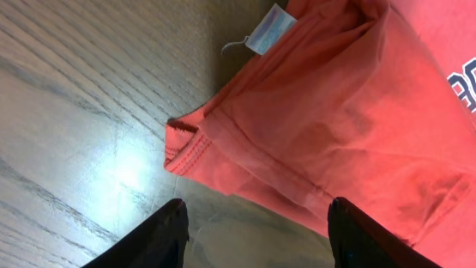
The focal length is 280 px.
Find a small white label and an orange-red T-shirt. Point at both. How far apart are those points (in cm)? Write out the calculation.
Small white label: pixel (278, 21), depth: about 18.5 cm
Orange-red T-shirt: pixel (339, 120), depth: about 19.0 cm
Offset across the image: about 7.8 cm
Depth offset = 19.0 - 18.5 = 0.5 cm
Total distance = sqrt(offset across the image^2 + depth offset^2) = sqrt(7.8^2 + 0.5^2) = 7.8 cm
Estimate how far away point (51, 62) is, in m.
0.165
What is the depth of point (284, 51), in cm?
18.2
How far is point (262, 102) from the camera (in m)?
0.175
